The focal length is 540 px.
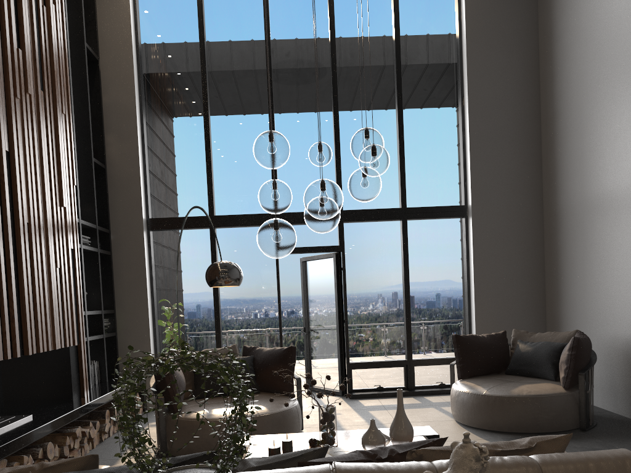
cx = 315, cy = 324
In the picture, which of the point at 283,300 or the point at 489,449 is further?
the point at 283,300

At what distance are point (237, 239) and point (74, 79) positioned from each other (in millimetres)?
2670

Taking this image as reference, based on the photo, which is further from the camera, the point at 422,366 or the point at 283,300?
the point at 283,300

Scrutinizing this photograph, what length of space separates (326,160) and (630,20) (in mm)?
3697

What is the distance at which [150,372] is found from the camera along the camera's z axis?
1.40 meters

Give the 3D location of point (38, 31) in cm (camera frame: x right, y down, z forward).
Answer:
(-250, -264, 487)

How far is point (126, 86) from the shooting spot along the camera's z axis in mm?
6877

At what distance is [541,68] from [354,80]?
2.42 m

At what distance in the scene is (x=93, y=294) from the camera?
21.3 ft

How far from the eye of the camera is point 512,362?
591cm

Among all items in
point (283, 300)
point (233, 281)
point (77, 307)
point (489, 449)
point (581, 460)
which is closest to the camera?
point (581, 460)

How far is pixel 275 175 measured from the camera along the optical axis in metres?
7.15

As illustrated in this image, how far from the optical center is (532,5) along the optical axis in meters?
6.99

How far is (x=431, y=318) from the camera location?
7.41m

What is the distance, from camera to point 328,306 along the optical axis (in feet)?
24.8

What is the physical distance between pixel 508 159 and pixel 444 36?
6.22 ft

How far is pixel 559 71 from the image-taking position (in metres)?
6.53

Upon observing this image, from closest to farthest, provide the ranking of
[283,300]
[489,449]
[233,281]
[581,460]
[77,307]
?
[581,460] → [489,449] → [233,281] → [77,307] → [283,300]

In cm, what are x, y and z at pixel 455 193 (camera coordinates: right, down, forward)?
(190, -178, 734)

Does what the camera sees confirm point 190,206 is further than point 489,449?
Yes

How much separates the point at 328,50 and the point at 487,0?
84.1 inches

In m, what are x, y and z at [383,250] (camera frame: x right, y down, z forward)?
(0.93, -1.00, 7.35)

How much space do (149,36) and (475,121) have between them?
443 cm
